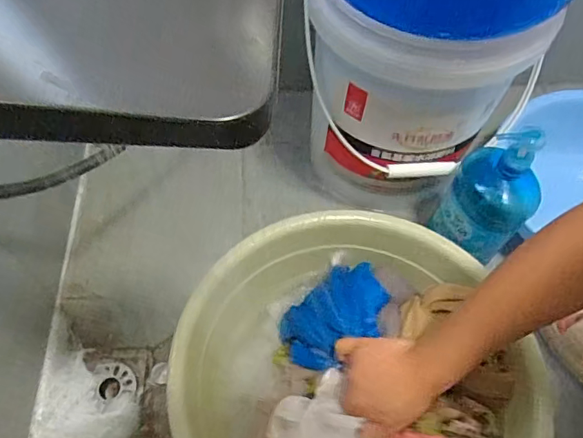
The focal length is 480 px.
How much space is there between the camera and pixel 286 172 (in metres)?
0.83

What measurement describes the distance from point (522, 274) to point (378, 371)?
0.569 ft

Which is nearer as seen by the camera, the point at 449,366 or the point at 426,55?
the point at 449,366

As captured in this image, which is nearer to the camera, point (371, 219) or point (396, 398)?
point (396, 398)

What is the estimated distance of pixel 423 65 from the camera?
53.5 centimetres

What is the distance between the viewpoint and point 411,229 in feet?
2.00

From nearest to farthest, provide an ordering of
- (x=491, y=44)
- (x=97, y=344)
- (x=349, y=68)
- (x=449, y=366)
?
(x=449, y=366)
(x=491, y=44)
(x=349, y=68)
(x=97, y=344)

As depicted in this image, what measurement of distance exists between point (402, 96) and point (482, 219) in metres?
0.21

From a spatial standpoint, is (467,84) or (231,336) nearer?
(467,84)

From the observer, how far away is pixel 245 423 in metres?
0.55

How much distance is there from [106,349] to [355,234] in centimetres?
39.5

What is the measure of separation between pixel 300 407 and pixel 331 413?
0.129ft

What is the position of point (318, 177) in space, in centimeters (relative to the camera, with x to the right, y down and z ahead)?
(4.4, -6.9, 82.2)

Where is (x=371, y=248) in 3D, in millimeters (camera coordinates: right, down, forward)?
(104, 40, 638)

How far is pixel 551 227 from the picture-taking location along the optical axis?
1.346 ft

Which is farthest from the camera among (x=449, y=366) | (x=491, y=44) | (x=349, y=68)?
(x=349, y=68)

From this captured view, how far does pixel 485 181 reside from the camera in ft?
2.16

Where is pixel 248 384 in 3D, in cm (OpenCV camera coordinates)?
(-5.4, 20.8, 58.6)

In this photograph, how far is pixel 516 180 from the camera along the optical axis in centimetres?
63.7

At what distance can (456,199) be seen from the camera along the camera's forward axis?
66.7 cm

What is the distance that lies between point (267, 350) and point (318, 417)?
130mm

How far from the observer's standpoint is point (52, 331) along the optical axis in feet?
2.21

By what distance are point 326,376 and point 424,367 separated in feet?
0.38
